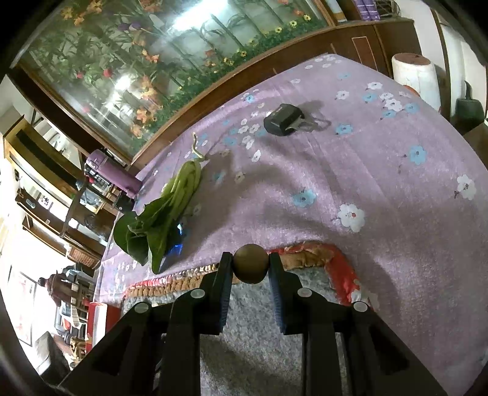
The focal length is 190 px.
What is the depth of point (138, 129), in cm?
115.2
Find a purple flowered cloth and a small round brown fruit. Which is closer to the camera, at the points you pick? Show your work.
Purple flowered cloth: pixel (366, 158), depth ~ 15.2 cm
Small round brown fruit: pixel (251, 268), depth ~ 10.8 cm
Compare the depths: 10.8 < 15.2
Closer: small round brown fruit
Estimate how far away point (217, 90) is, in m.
0.96
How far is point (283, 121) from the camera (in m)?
0.23
